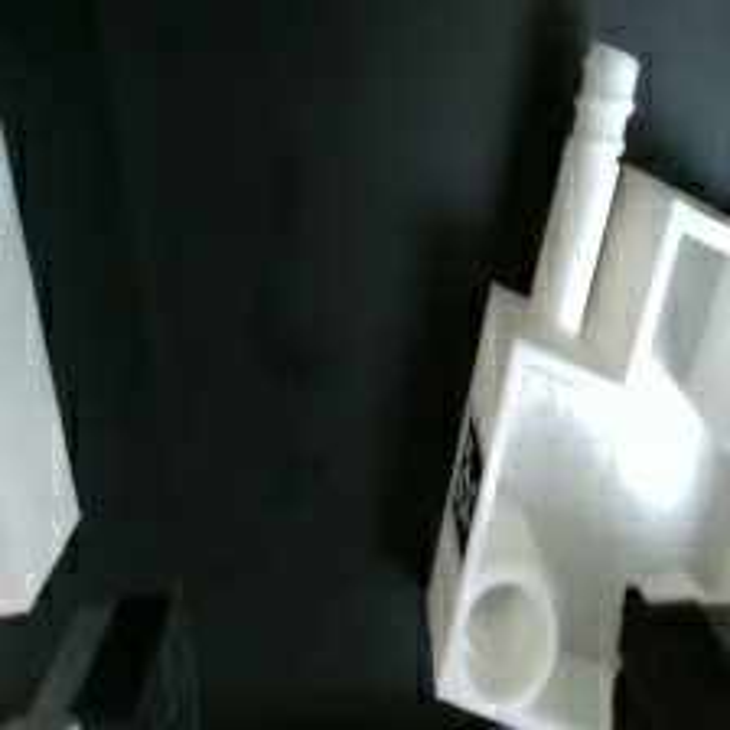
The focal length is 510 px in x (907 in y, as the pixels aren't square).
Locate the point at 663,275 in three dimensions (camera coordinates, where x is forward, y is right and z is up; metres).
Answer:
(0.149, 0.084, 0.014)

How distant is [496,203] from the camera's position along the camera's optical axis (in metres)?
0.164

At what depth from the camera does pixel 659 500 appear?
187 mm

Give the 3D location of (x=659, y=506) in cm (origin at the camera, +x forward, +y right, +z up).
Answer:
(18.7, 10.5, -3.0)

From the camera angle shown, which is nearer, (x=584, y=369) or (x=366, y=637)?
(x=584, y=369)

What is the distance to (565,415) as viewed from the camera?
0.179 m

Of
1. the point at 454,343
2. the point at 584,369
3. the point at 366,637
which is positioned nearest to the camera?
the point at 584,369

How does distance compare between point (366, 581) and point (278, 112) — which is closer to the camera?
point (278, 112)

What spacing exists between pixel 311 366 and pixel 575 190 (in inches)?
3.54

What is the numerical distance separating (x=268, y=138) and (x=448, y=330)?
68 mm

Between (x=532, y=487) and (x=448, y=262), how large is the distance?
58 millimetres

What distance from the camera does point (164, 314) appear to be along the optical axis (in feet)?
0.562

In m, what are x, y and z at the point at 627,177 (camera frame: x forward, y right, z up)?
(0.161, 0.080, 0.032)

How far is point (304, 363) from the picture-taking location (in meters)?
0.175

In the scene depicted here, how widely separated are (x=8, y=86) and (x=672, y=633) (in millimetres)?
188

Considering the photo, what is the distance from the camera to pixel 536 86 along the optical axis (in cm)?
15.6

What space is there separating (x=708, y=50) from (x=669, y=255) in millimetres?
39

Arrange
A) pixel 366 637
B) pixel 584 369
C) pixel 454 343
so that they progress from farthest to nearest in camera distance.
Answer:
pixel 366 637 → pixel 454 343 → pixel 584 369

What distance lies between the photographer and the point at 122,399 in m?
0.178

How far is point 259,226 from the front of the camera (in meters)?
0.165

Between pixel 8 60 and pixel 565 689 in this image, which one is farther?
pixel 565 689

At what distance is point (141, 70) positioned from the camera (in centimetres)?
15.5

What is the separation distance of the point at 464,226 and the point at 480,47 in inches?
1.21
